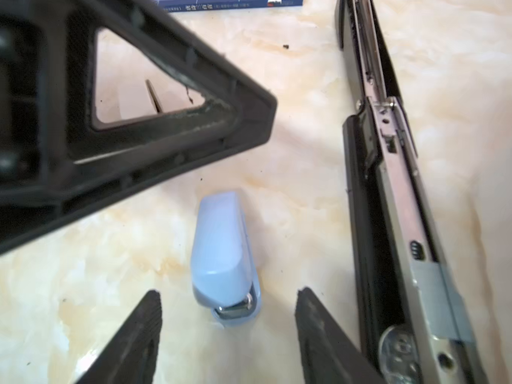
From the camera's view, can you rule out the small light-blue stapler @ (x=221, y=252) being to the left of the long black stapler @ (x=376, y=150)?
No
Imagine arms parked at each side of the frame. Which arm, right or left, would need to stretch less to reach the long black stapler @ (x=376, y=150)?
Right
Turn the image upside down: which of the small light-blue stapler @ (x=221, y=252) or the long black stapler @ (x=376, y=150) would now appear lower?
The long black stapler
